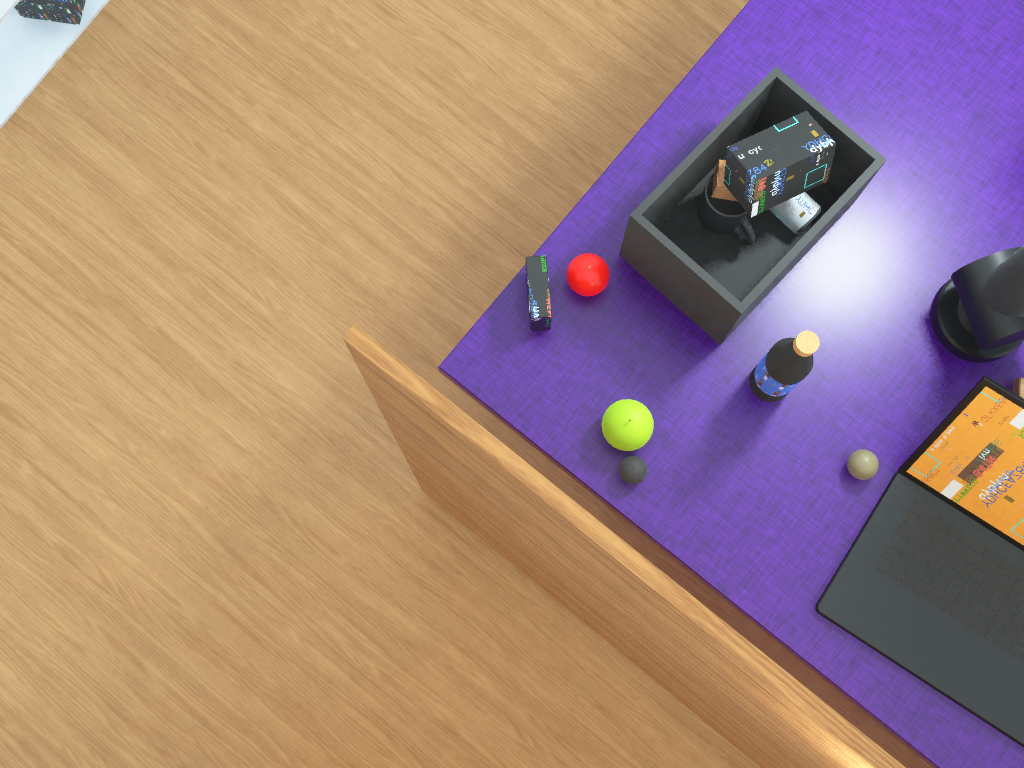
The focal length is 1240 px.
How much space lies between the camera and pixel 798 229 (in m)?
1.796

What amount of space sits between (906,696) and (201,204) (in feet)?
5.729

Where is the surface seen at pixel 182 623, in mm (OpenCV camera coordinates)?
(-657, 478, 2466)

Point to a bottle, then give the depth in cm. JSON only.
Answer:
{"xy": [784, 366], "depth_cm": 162.6}

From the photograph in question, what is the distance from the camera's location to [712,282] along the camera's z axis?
1642mm

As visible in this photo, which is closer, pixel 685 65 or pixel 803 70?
pixel 803 70

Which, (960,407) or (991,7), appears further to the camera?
(991,7)

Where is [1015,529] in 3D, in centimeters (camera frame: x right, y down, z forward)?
(69.6, 20.1, 170.8)

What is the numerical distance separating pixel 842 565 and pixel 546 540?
1.411 ft

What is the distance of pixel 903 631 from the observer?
170.0 centimetres

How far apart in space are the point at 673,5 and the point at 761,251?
44.76 inches

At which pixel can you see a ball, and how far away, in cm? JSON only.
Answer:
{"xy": [633, 470], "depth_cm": 171.9}

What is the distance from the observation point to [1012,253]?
1673 mm

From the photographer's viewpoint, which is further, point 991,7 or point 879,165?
point 991,7

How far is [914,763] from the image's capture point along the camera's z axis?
2.412 metres

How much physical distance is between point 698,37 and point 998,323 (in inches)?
51.22

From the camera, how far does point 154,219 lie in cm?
264.9

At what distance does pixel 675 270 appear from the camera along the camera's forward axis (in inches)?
66.77

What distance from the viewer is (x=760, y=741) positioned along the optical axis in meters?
1.907
